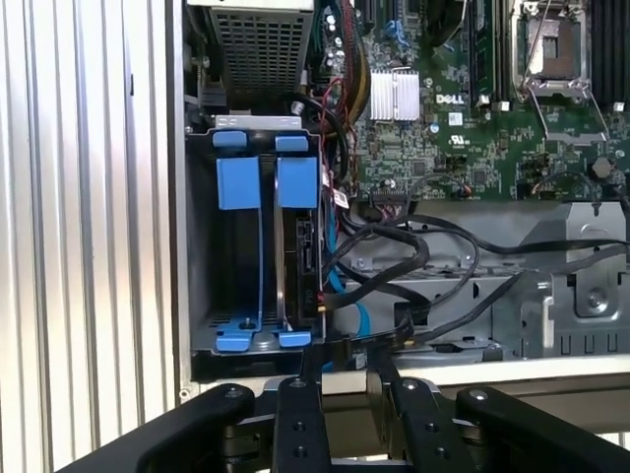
the disk at (300, 252) depth (from camera) ... 21.0 cm
measured distance pixel (608, 38) to the disk at (300, 252) ... 38.5 cm
excess range of pixel (448, 151) relative to pixel (307, 257) ... 14.4 cm
pixel (383, 102) distance from lens ... 34.1 cm
pixel (608, 38) depth ... 36.9 cm
depth reading for pixel (328, 229) ... 27.3 cm
pixel (121, 293) depth (from camera) ... 34.4 cm
straight-line distance pixel (328, 229) to pixel (307, 257) ... 6.6 cm
